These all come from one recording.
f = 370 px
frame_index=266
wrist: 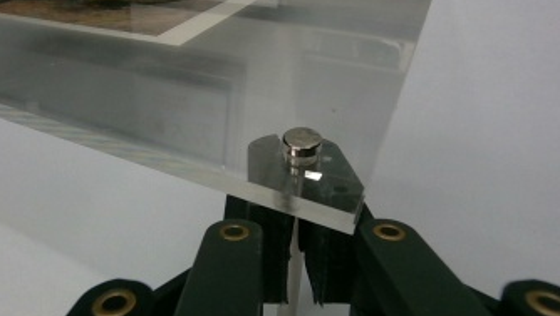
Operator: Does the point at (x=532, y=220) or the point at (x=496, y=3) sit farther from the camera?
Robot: the point at (x=496, y=3)
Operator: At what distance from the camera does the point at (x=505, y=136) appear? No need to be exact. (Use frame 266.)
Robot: 16 cm
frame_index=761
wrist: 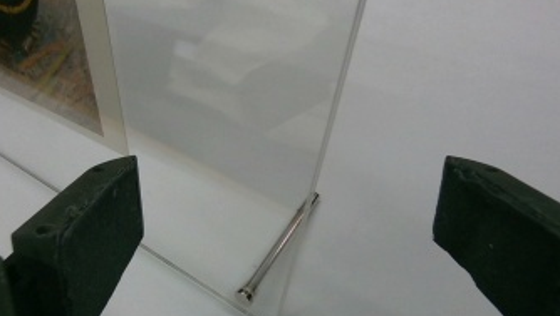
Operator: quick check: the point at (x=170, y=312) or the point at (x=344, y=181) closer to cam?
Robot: the point at (x=170, y=312)
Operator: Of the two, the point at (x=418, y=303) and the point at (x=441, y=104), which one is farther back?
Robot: the point at (x=441, y=104)
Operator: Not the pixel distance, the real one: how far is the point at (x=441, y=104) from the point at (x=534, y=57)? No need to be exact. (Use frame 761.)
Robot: 10 cm
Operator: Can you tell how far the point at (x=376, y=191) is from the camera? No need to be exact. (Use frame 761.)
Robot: 20 cm
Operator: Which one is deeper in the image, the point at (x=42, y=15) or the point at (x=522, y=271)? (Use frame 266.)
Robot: the point at (x=42, y=15)
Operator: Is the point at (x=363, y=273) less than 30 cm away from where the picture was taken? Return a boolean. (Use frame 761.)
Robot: true
